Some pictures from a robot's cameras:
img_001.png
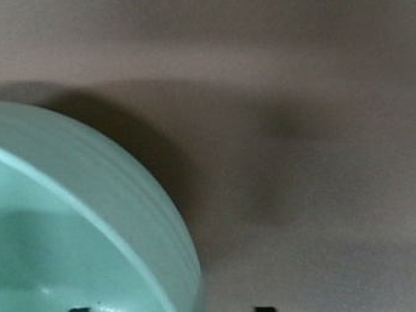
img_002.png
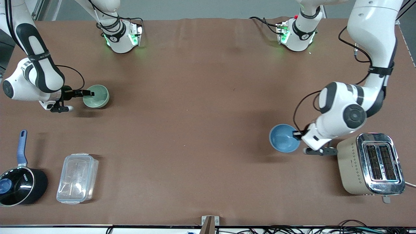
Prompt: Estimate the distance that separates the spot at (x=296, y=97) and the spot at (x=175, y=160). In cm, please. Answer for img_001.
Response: 4.7 centimeters.

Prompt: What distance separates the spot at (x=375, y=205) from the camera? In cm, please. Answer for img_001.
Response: 14.3 centimeters.

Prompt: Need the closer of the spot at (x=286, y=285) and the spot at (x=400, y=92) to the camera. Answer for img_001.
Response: The spot at (x=400, y=92).

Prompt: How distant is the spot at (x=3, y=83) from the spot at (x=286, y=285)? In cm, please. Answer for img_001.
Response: 12.4 centimeters.

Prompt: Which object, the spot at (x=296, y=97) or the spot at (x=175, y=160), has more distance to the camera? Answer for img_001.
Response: The spot at (x=175, y=160).

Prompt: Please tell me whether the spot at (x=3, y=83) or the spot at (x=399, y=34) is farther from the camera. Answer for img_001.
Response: The spot at (x=3, y=83).

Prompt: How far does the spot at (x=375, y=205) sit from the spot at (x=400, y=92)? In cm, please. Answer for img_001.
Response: 3.7 centimeters.

